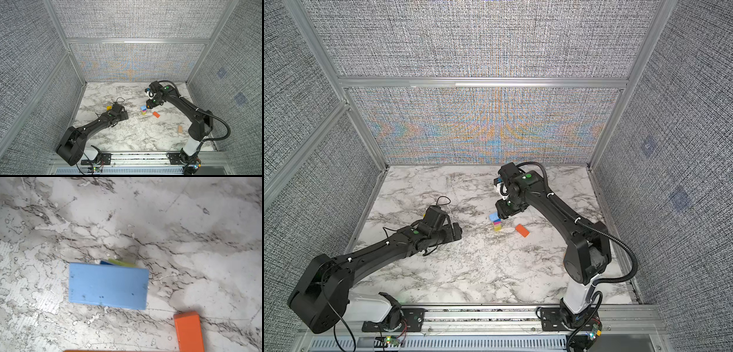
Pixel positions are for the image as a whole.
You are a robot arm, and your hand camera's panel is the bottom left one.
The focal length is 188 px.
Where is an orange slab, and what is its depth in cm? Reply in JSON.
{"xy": [189, 337], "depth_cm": 23.2}
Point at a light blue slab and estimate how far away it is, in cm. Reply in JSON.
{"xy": [108, 285], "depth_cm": 14.0}
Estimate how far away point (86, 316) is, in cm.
25.7
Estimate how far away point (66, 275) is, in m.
0.251
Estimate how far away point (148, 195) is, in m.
0.226
